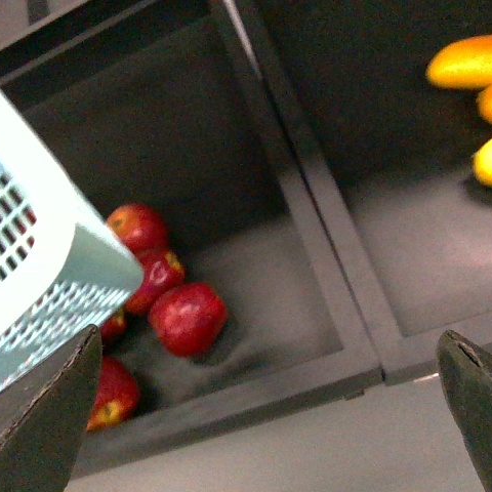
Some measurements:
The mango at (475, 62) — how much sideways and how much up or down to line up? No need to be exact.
Right: 23 cm, then up: 3 cm
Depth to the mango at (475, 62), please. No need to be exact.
41 cm
